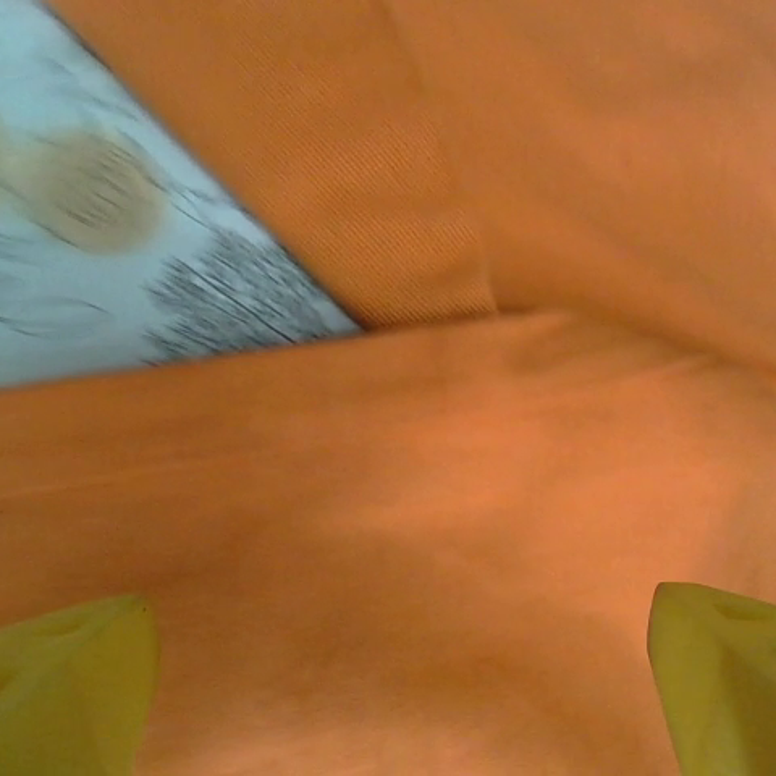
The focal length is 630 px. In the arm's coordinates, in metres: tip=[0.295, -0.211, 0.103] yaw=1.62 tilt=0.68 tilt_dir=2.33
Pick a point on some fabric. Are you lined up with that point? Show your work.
Fabric: at (78, 249)
Where the gripper would land if lowered straight down: (238, 521)
Gap right in the picture ≈ -0.035 m
Gap up in the picture ≈ 0.067 m
Picture right, in the arm's axes = (cos(yaw), sin(yaw)) = (cos(1.62), sin(1.62)) = (-0.049, 0.999)
Picture up, in the arm's axes = (-sin(yaw), cos(yaw)) = (-0.999, -0.049)
Move = gap right * picture right + gap up * picture up = -0.035 * (-0.049, 0.999) + 0.067 * (-0.999, -0.049) = (-0.065, -0.038) m
Goal = tip + move = (0.295, -0.211) + (-0.065, -0.038) = (0.230, -0.249) m
Distance to move = sqrt((-0.065)^2 + (-0.038)^2) = 0.075 m
Lined up (within 0.02 m)? 0.075 >= 0.02, so no
